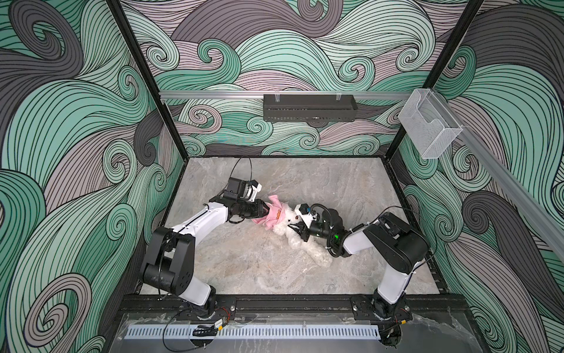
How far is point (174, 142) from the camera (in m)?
1.159
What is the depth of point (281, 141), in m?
1.205
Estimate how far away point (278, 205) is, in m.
0.844
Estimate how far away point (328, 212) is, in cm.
67.9
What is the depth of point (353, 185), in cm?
111.3
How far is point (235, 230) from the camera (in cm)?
94.3
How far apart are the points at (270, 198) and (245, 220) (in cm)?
19.5
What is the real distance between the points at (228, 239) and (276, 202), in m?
0.274
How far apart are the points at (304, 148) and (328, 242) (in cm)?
64.1
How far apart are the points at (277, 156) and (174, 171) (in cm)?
57.4
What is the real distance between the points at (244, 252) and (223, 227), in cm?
15.5
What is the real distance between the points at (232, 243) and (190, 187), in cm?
38.9
